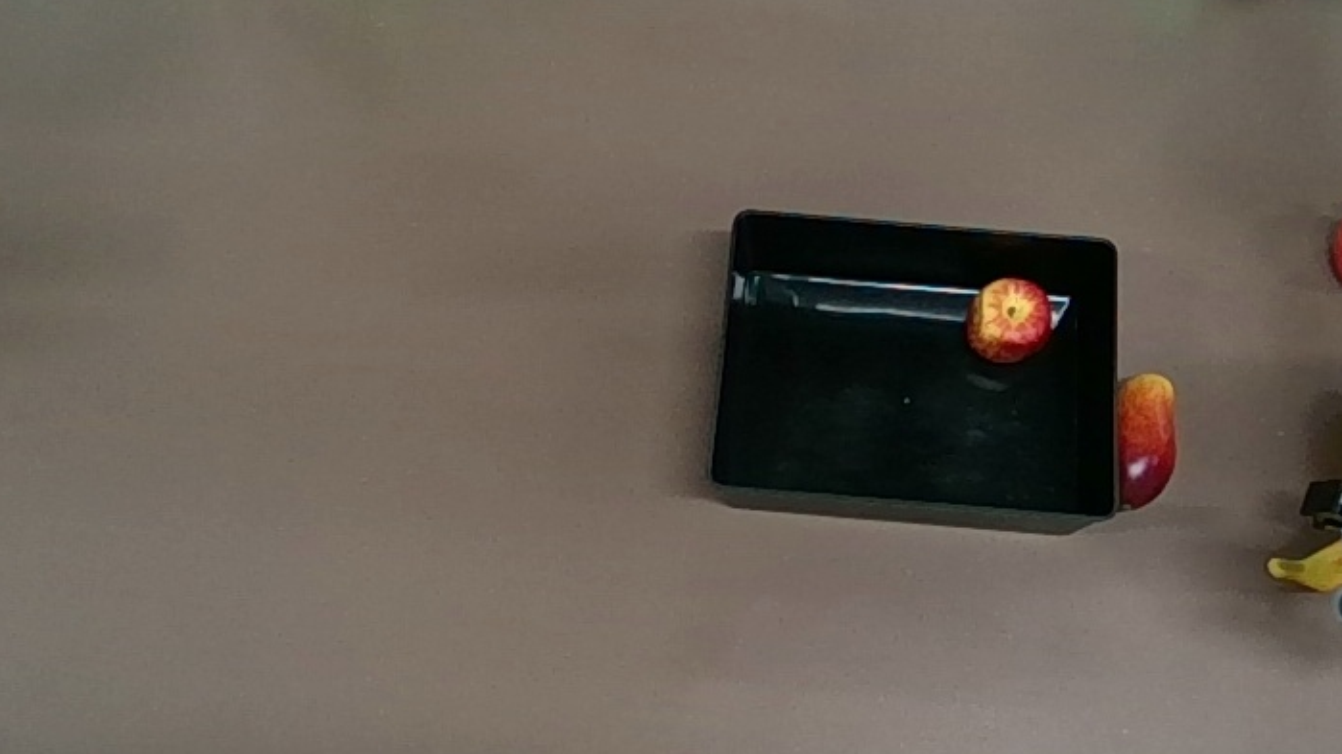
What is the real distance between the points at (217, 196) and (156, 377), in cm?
18.1
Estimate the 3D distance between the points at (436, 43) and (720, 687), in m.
0.681
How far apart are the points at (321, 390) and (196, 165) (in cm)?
26.7
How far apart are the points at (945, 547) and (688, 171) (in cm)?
42.5
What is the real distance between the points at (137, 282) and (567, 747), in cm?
58.0
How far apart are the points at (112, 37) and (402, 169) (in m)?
0.331
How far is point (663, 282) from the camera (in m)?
1.147
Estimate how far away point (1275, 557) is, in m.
1.052
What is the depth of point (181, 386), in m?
1.113
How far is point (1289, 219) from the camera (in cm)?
116.4
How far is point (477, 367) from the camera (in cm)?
112.1
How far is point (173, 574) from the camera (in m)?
1.058
